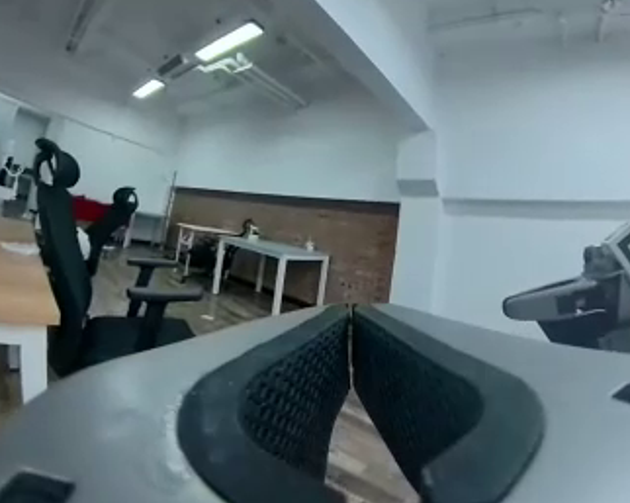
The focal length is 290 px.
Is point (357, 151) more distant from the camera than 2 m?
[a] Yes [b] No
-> a
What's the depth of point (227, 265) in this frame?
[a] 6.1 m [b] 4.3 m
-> b
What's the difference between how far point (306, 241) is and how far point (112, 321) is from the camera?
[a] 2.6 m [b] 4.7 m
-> a
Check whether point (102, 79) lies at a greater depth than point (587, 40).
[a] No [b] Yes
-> b
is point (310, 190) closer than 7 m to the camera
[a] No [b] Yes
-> b
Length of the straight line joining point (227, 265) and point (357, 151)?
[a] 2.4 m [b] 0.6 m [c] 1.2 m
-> a
